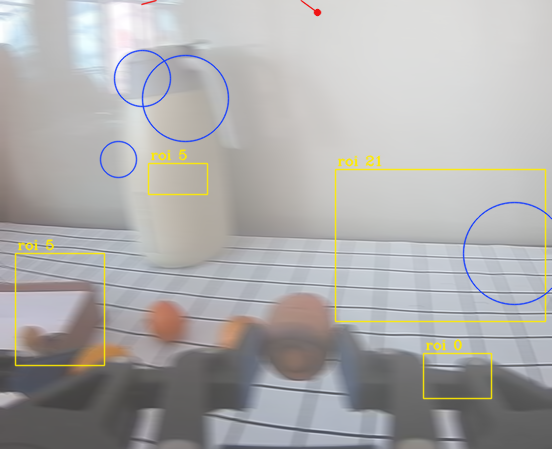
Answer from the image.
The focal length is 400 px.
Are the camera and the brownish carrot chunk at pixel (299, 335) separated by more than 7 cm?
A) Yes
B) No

A) Yes

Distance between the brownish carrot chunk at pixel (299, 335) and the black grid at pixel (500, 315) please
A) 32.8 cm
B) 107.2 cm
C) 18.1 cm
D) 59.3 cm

A) 32.8 cm

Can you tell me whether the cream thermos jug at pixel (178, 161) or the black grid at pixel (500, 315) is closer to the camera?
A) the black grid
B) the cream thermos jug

A) the black grid

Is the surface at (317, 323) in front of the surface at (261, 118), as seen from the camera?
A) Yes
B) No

A) Yes

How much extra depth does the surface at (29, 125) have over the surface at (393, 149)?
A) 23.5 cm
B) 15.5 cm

B) 15.5 cm

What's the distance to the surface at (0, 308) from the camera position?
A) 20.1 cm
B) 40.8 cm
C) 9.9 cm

B) 40.8 cm

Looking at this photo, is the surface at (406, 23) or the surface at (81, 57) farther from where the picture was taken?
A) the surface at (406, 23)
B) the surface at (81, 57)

B) the surface at (81, 57)

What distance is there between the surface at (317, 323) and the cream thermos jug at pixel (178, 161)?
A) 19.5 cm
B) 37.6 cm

B) 37.6 cm

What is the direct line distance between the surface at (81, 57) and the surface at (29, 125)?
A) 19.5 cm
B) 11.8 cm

A) 19.5 cm

